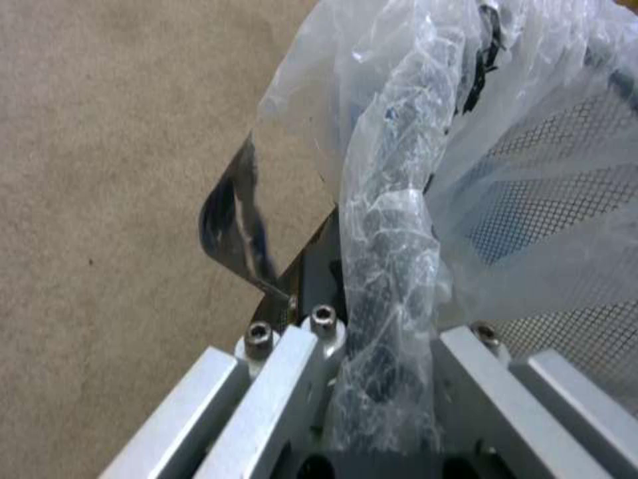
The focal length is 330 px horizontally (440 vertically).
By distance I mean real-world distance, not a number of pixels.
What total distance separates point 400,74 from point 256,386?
82 millimetres

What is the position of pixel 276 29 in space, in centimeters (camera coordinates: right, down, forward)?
(-8.1, -30.2, 62.2)

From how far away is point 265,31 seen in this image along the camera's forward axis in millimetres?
610

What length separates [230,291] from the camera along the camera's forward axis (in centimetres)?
41.4

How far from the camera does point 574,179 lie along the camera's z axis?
6.89 inches

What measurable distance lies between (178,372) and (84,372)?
0.093 m

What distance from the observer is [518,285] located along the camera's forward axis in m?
0.205

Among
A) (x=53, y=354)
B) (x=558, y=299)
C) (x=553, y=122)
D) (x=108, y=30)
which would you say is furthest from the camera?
(x=108, y=30)

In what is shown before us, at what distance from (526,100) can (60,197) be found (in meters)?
0.485

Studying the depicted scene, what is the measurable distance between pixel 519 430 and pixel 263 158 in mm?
476

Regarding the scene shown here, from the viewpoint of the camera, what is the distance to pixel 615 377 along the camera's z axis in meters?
0.187

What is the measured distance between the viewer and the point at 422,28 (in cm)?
10.3

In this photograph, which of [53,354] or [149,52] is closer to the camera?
[53,354]

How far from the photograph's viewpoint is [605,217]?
17.7 centimetres

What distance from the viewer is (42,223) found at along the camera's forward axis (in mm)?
384

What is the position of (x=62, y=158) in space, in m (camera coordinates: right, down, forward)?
(-0.333, -0.080, 0.420)

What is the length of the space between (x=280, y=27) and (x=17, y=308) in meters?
0.520

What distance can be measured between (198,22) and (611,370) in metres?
0.646

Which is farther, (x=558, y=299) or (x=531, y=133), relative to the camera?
(x=558, y=299)

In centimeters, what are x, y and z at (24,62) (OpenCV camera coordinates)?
(-41.6, -18.9, 45.8)

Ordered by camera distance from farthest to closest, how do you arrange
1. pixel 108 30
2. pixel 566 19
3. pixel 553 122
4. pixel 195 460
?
pixel 108 30, pixel 553 122, pixel 566 19, pixel 195 460

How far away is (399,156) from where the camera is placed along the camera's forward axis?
0.101 m

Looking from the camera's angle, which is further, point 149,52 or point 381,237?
point 149,52
